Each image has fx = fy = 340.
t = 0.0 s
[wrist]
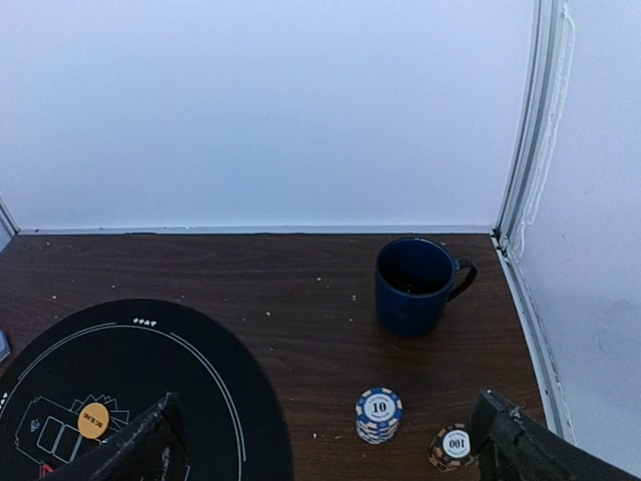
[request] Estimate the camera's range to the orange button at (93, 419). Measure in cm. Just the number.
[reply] 30.2
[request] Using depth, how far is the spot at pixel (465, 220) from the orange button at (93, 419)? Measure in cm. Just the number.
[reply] 60.4
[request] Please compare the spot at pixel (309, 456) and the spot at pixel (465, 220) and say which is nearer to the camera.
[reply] spot at pixel (309, 456)
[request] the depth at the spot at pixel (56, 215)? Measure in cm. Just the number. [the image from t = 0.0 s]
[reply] 63.3
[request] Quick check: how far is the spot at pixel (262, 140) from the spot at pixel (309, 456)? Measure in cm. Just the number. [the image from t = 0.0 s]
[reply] 40.9
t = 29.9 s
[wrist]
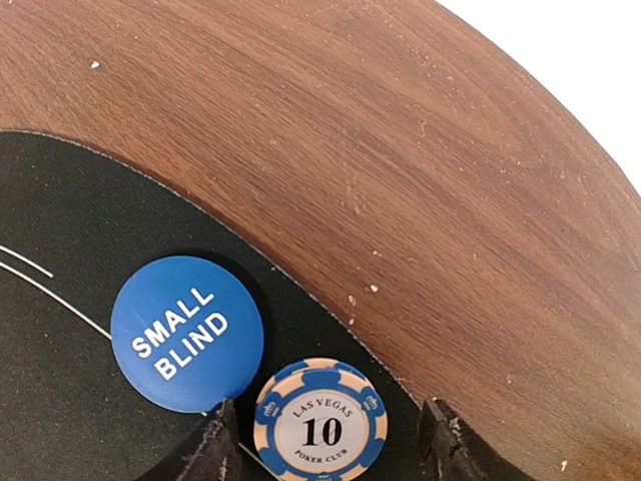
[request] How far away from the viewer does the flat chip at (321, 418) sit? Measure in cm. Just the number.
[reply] 8.9
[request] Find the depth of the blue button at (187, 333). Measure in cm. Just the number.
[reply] 9.3
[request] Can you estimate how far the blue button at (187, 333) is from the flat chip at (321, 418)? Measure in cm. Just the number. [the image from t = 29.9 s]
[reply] 4.6
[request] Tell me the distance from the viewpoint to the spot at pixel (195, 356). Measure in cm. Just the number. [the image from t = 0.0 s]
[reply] 37.8
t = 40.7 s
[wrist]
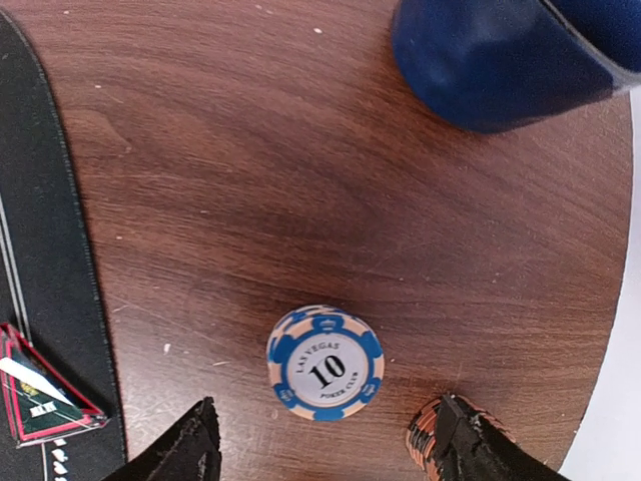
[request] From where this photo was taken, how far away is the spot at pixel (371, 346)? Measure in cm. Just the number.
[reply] 11.2
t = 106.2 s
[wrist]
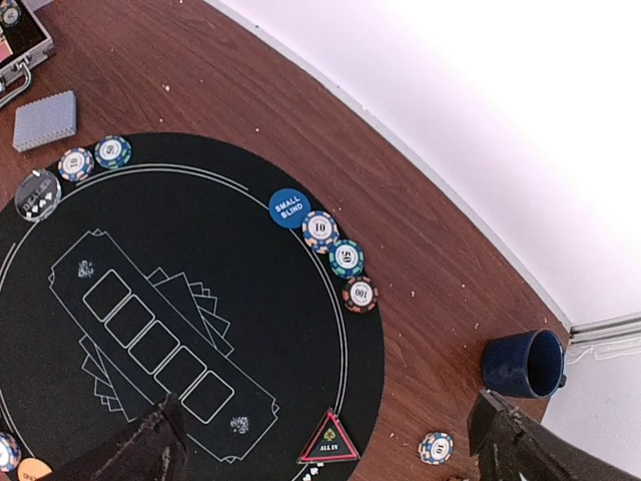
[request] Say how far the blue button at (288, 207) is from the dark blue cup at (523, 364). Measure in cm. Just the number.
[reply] 32.9
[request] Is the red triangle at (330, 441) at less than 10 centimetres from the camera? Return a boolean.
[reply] false
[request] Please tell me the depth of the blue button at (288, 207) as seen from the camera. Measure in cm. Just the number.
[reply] 38.0
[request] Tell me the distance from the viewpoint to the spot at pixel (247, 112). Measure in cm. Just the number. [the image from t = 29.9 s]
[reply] 11.4
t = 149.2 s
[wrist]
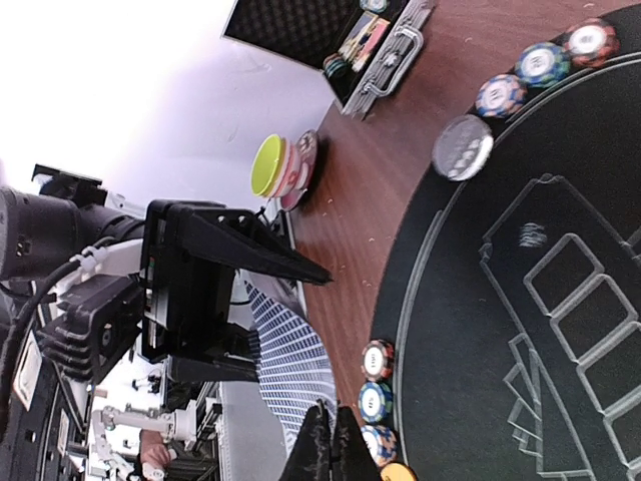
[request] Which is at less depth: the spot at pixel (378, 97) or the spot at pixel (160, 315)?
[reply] spot at pixel (160, 315)
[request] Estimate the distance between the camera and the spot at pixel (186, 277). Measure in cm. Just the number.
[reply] 18.3
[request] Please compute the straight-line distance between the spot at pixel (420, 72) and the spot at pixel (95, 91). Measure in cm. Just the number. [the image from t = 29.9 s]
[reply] 13.5
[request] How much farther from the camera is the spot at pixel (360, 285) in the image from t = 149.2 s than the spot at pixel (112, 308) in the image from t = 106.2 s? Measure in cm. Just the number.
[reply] 9.9
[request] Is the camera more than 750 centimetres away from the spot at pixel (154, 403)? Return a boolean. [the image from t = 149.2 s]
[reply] false
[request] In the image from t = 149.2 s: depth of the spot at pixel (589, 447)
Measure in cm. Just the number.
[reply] 12.4
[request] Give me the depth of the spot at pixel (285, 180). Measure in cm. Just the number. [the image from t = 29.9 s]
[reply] 11.2
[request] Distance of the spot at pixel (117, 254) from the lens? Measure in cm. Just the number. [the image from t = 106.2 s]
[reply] 30.3
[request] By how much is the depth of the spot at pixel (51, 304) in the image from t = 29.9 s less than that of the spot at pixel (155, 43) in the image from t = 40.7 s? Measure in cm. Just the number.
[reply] 3.4
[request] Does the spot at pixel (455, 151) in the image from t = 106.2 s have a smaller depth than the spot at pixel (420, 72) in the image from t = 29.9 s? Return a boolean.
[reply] false
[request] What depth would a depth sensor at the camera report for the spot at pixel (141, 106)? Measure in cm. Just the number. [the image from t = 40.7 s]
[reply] 12.3
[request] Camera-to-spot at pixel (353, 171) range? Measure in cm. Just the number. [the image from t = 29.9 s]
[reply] 11.6
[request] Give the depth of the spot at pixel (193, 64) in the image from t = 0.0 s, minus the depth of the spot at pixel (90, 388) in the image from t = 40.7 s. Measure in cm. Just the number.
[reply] 29.1
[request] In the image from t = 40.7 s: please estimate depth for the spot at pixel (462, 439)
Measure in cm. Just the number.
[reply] 7.4
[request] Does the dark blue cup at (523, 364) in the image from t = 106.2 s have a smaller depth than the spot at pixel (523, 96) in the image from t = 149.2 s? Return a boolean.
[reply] false
